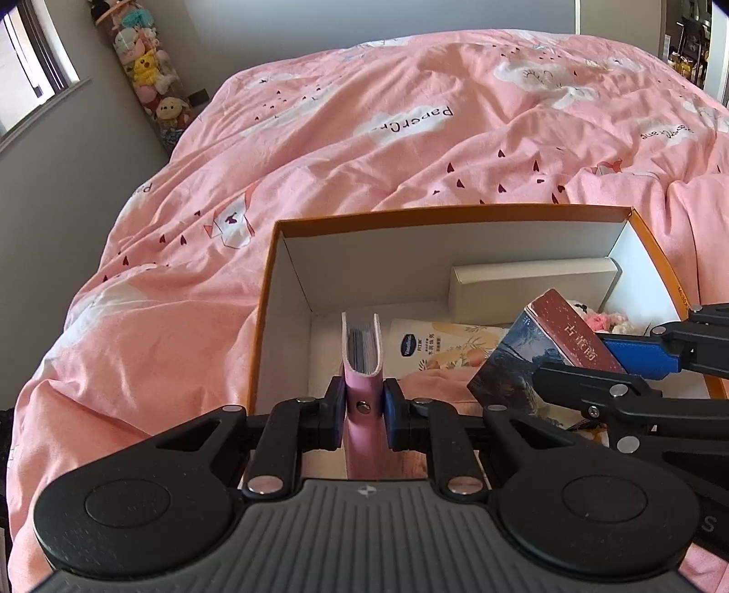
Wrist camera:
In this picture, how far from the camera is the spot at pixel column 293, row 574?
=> 3.7 cm.
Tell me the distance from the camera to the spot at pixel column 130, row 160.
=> 139.8 cm.
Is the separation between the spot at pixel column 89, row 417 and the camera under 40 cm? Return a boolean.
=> True
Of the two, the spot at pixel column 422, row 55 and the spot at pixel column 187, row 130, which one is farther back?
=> The spot at pixel column 187, row 130.
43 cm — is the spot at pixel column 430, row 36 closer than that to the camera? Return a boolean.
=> False
